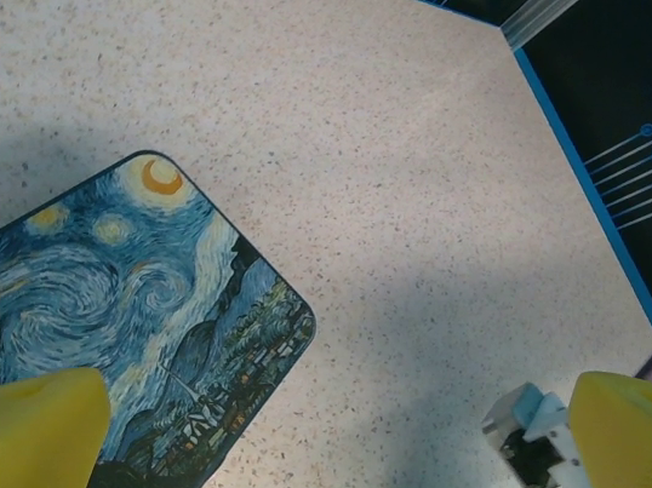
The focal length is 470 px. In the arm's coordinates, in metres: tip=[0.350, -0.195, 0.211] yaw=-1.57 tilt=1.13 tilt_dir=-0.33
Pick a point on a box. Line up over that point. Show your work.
Box: at (101, 320)
Going straight down, the gripper lands at: (159, 450)
Gap right in the picture ~ -0.033 m
Gap up in the picture ~ 0.046 m
Picture right, in the arm's axes = (cos(yaw), sin(yaw)) = (cos(-1.57), sin(-1.57)) = (0.001, -1.000)
Picture up, in the arm's axes = (-sin(yaw), cos(yaw)) = (1.000, 0.001)
Move = gap right * picture right + gap up * picture up = -0.033 * (0.001, -1.000) + 0.046 * (1.000, 0.001) = (0.046, 0.033) m
New position = tip + move = (0.350, -0.195) + (0.046, 0.033) = (0.396, -0.162) m
Length of the move = sqrt(0.046**2 + 0.033**2) = 0.057 m
Lined up to begin with (within 0.02 m)? 0.057 >= 0.02, so no
